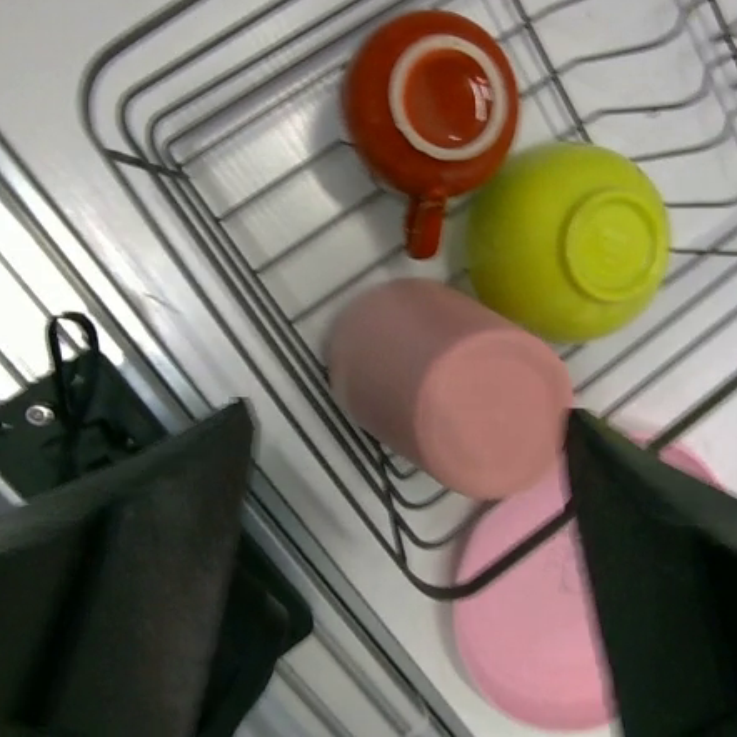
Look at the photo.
Query: Could the gripper sweep through the whole right half of the photo and hit the part of the bowl seen at <577, 245>?
Result: yes
Query: Suppose the wrist-camera picture is spun 180 degrees. Of the salmon cup or the mug, which ends up closer to the image's top?
Result: the salmon cup
